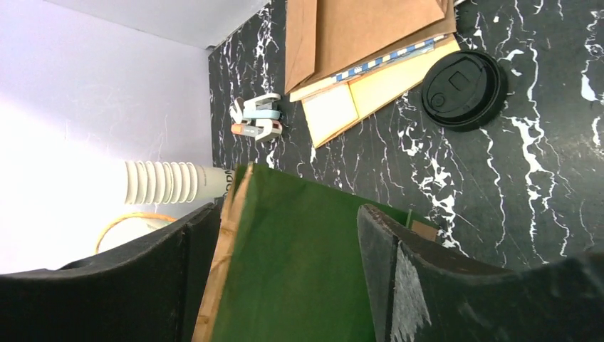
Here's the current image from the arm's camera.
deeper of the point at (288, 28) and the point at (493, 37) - The point at (288, 28)
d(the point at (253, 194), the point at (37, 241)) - 64.5cm
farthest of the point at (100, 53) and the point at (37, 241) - The point at (100, 53)
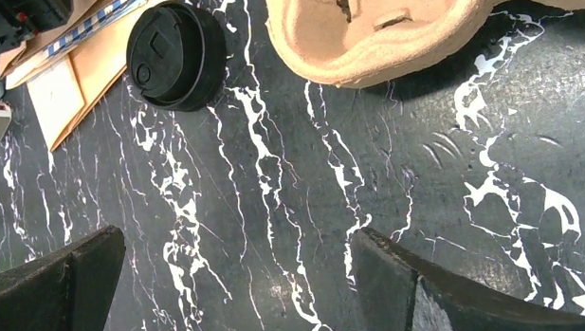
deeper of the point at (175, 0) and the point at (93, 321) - The point at (175, 0)
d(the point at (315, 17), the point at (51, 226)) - 45.4cm
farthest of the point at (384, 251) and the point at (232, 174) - The point at (232, 174)
